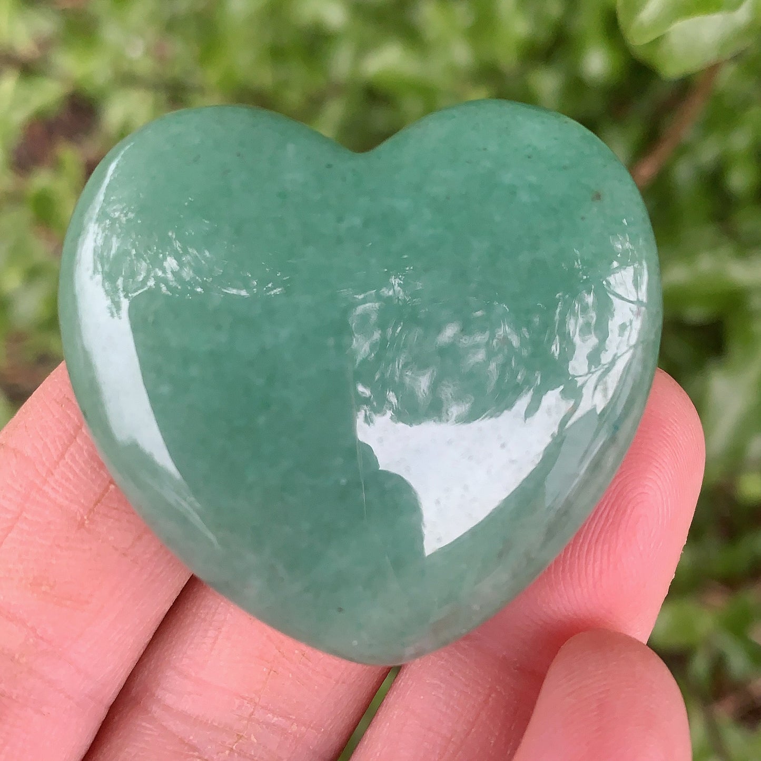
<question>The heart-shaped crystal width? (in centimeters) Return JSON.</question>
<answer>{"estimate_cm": 4.5}</answer>
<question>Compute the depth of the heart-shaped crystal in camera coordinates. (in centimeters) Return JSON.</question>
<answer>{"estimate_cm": 8.5}</answer>
